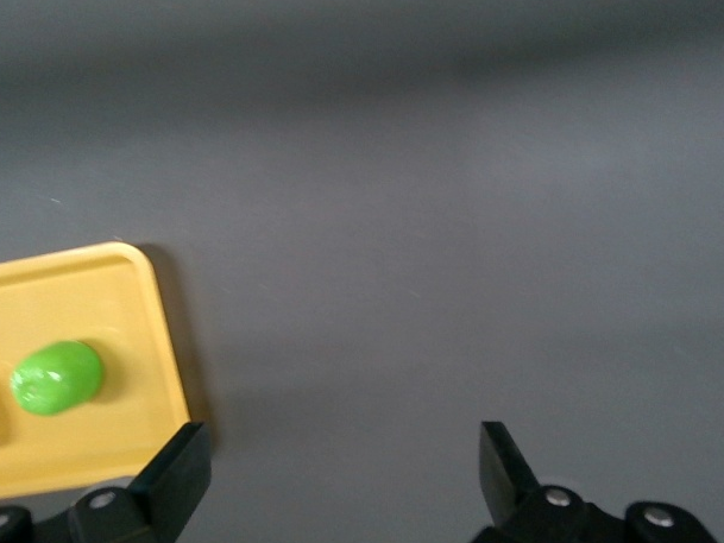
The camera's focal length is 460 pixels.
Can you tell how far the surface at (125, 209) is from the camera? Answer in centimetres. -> The surface at (125, 209) sits 50.8 centimetres from the camera.
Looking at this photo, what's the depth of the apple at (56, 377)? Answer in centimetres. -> From the viewpoint of this photo, the apple at (56, 377) is 47.0 centimetres away.
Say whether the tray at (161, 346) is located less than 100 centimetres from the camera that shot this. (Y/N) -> Y.
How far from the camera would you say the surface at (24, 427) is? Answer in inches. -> Relative to the camera, the surface at (24, 427) sits at a depth of 21.6 inches.
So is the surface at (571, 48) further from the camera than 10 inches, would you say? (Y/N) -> Y.
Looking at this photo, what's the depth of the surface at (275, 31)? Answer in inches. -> The camera is separated from the surface at (275, 31) by 18.7 inches.
